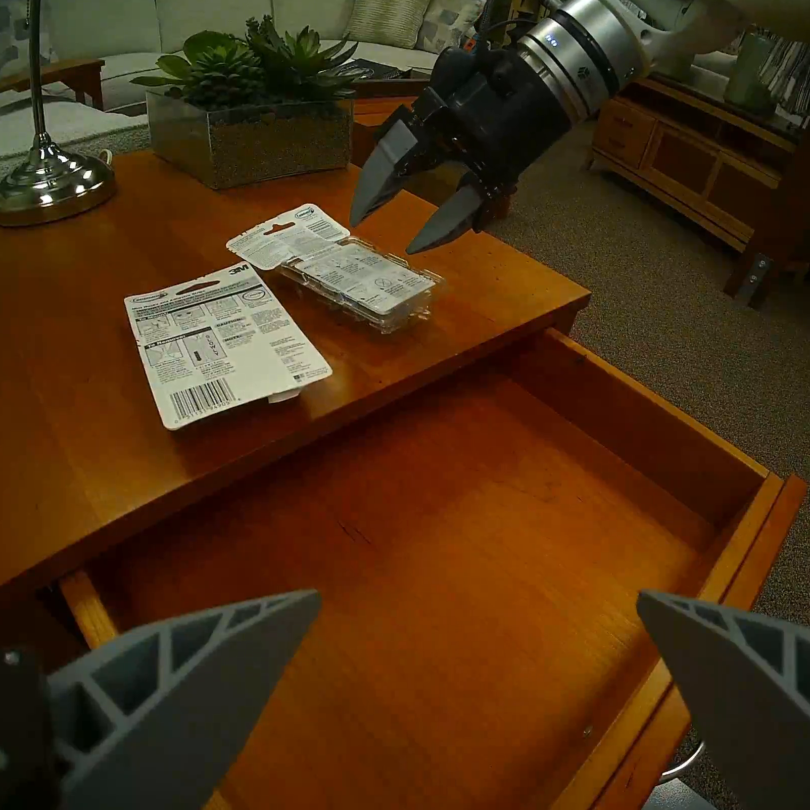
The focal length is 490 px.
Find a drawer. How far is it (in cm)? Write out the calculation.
Position in the image: (625, 131)
Edges: (612, 157), (632, 107)
Size in pixels = √((632 - 612)² + (157 - 107)²) = 54 px
Actual size ≈ 32.0 cm
Depth = focal length × actual size / size in pixels = 490 × 32.0 / 54 = 290.4 cm
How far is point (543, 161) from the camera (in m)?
3.114
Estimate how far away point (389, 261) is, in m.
0.401
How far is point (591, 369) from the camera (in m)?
0.468
